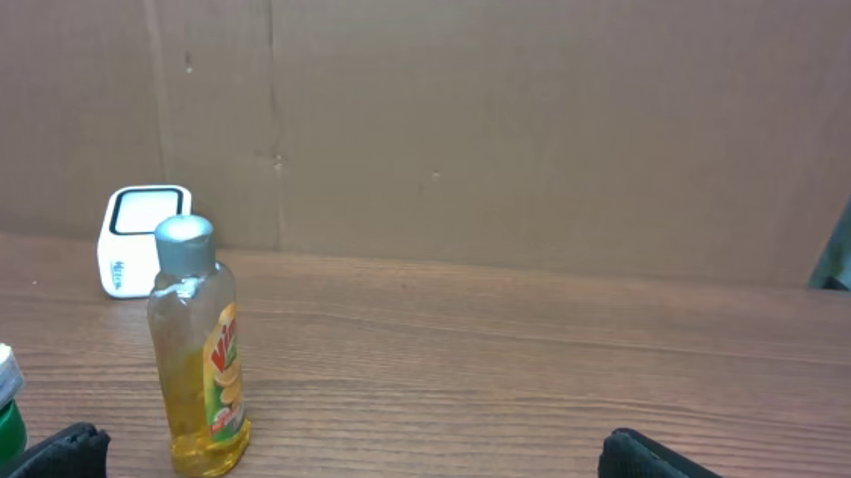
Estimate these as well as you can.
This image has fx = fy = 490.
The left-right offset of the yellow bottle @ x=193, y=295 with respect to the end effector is 0.10 meters left.
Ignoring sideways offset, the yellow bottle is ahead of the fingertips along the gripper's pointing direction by 0.17 meters.
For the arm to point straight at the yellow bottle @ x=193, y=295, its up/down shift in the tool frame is 0.05 meters down.
